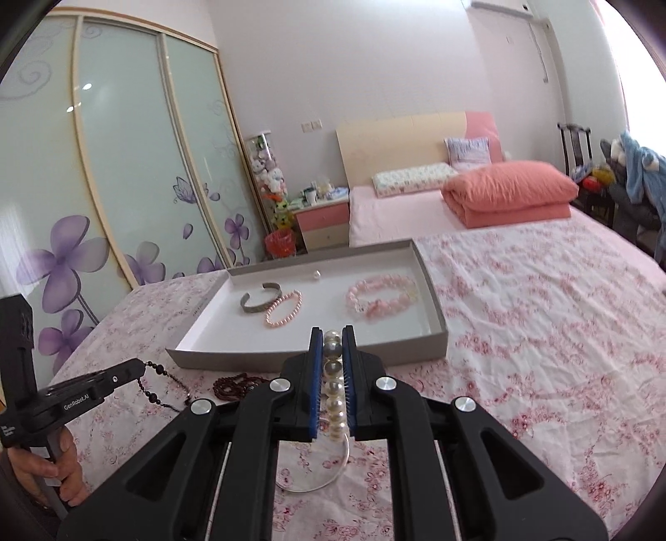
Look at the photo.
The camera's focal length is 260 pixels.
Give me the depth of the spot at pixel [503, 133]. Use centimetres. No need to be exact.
Roughly 178 centimetres.
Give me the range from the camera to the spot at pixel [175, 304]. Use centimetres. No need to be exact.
Close to 45 centimetres.
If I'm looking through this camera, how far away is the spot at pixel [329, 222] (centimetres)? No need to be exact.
It's about 204 centimetres away.
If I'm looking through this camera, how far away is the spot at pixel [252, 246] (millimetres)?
The depth is 2143 millimetres.
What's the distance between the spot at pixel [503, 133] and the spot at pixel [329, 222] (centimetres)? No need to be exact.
approx 190 centimetres
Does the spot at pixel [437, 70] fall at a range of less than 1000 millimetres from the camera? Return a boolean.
false
